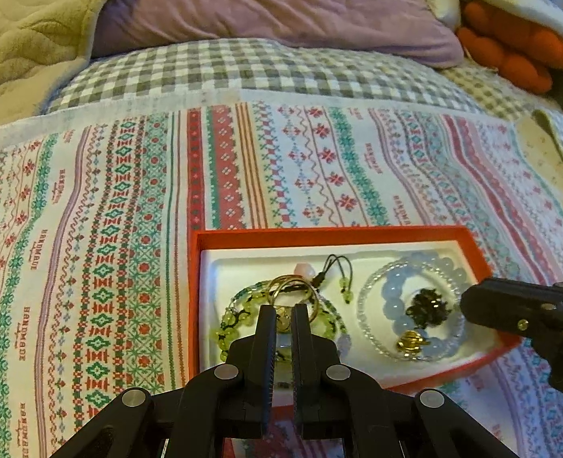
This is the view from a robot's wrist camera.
The image puts the purple pillow at (287, 5) at a depth of 399mm.
The camera is separated from the spot at (501, 313) by 106mm.
The z-distance from the camera to the red box at (328, 233) is 161mm.
The range from the camera to the grey checked sheet at (247, 70) is 338mm.
Of the spot at (119, 414) and the spot at (57, 216), the more remote from the camera is the spot at (57, 216).
Between the purple pillow at (287, 5) and the cloth at (106, 243), the distance is 478mm.
